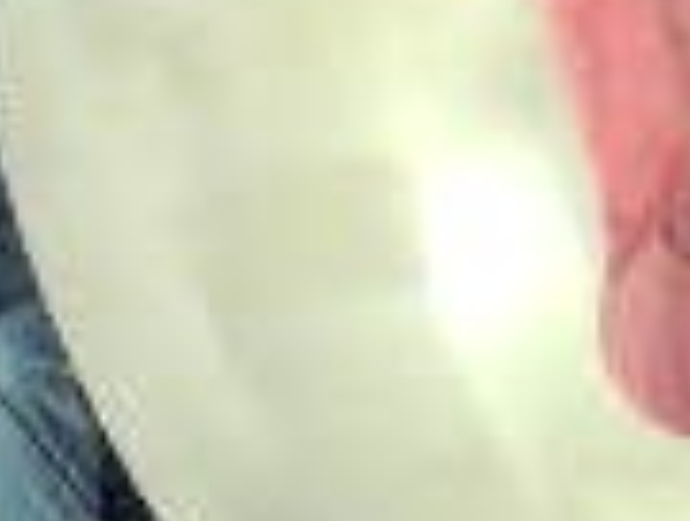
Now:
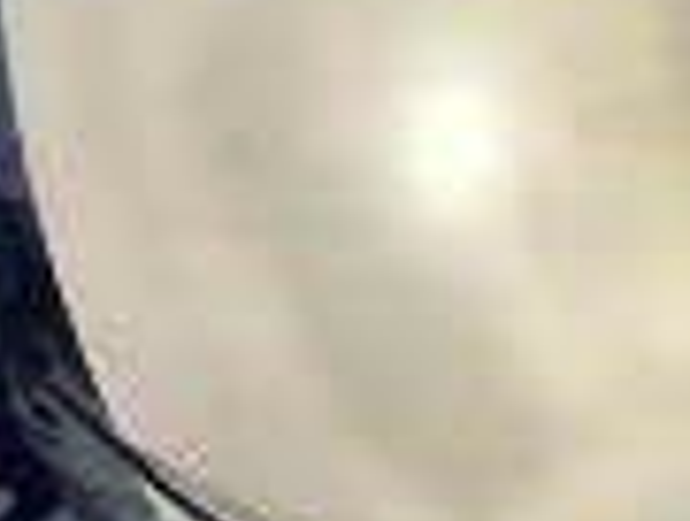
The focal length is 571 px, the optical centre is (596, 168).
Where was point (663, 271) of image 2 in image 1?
out of view
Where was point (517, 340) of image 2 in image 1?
out of view
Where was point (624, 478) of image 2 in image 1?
out of view
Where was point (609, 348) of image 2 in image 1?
out of view
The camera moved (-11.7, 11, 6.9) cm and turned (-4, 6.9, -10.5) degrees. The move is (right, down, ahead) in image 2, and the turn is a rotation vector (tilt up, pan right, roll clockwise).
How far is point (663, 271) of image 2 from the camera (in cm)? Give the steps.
In image 1: out of view, so can't triangulate
Estimated depth: about 15.7 cm
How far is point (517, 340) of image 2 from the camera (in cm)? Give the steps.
In image 1: out of view, so can't triangulate
Estimated depth: about 16.4 cm
